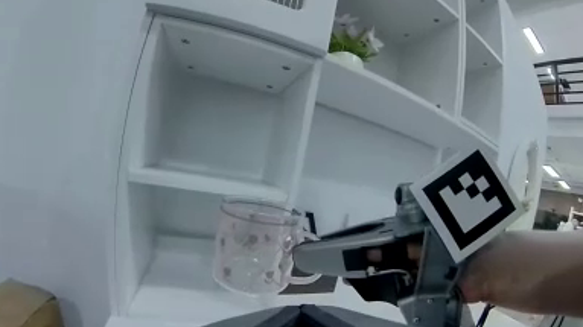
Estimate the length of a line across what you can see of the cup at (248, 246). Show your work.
Physical size ≈ 7.5 cm
Edge pixels: (214, 241), (291, 254)
Size in the image = sqrt((291 - 214)^2 + (254 - 241)^2) = 78 px
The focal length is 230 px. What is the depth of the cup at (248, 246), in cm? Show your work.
Depth = focal length * physical size / size in the image = 230 * 7.5 / 78 = 22.1 cm
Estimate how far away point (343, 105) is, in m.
0.604
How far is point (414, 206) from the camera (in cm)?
17.4
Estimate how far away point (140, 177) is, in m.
0.303
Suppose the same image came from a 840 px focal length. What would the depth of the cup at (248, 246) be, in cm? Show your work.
Depth = focal length * physical size / size in the image = 840 * 7.5 / 78 = 80.8 cm
